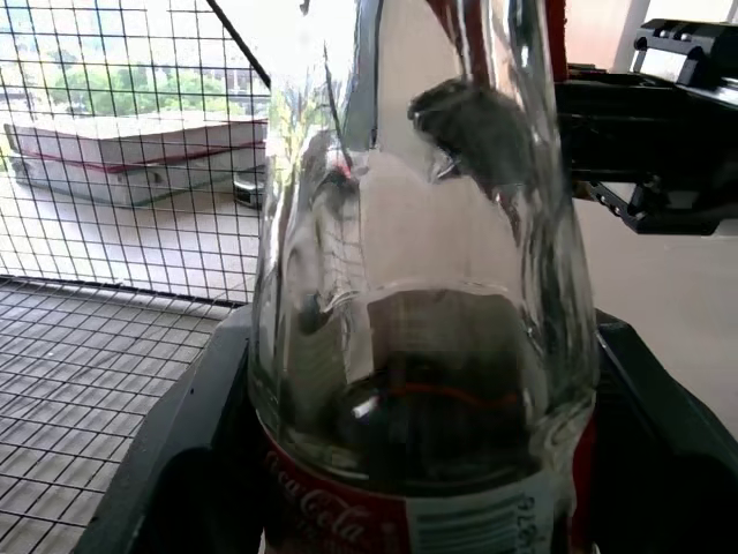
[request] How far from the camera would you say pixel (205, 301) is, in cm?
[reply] 27.1 cm
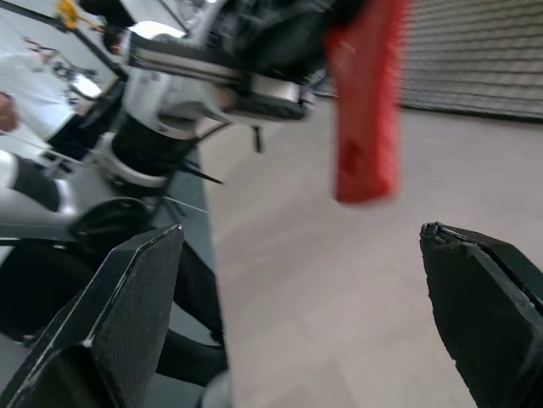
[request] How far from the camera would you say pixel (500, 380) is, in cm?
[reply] 6.5 cm
